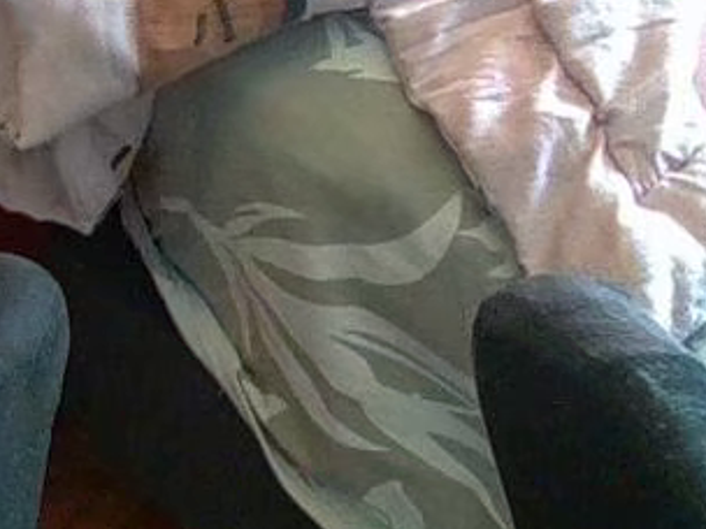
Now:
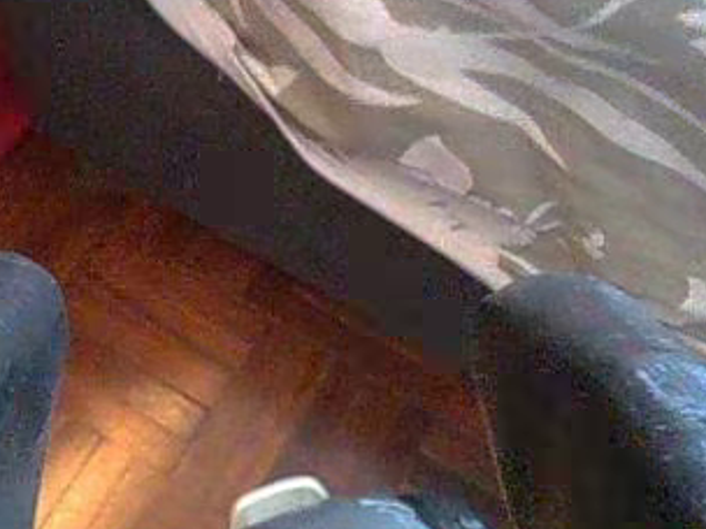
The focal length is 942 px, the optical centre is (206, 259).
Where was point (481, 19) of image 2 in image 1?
[448, 394]
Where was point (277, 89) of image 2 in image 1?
[267, 414]
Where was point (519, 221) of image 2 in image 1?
out of view
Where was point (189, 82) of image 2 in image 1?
[192, 390]
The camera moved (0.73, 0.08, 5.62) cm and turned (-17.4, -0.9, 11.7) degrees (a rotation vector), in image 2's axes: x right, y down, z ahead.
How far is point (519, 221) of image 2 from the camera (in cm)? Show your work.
Same point in image 1: out of view, so can't triangulate
Estimated depth ≈ 39.2 cm
